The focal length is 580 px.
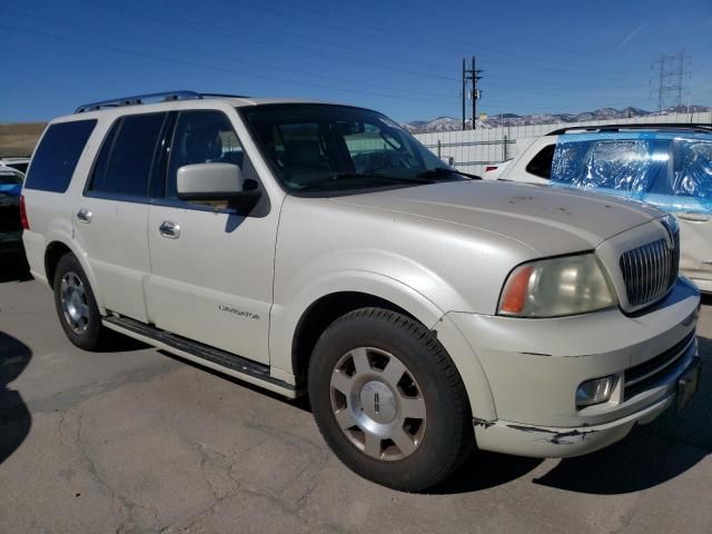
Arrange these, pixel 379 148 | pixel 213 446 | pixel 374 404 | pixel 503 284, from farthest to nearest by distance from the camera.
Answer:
pixel 379 148, pixel 213 446, pixel 374 404, pixel 503 284

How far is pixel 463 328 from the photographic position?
230 cm

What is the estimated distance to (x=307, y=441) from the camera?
3229 mm

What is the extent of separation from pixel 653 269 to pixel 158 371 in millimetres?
3407

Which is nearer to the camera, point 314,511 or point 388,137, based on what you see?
point 314,511

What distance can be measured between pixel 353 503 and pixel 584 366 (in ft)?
3.99

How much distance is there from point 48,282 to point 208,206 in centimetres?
253

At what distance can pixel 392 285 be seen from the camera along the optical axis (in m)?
2.46

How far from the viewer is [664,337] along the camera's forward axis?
7.98 ft

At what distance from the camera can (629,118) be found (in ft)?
65.7

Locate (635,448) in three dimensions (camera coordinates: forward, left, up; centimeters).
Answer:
(306, -148, -96)

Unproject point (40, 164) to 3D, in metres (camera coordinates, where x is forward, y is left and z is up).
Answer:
(5.06, 2.75, 0.90)

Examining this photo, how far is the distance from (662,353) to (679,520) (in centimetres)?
72

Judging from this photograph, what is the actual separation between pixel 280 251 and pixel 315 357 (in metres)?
0.56

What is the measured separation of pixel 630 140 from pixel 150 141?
14.9 feet

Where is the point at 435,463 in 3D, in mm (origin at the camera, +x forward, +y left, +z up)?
(2508, -344, -848)

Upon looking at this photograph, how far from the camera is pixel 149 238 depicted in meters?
3.68

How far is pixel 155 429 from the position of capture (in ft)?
11.2

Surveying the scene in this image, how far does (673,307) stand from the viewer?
2.65m

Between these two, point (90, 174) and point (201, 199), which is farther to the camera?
point (90, 174)

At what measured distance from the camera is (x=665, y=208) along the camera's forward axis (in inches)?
214

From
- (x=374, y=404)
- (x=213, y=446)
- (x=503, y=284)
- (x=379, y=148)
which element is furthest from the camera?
(x=379, y=148)

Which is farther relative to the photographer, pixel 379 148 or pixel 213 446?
pixel 379 148
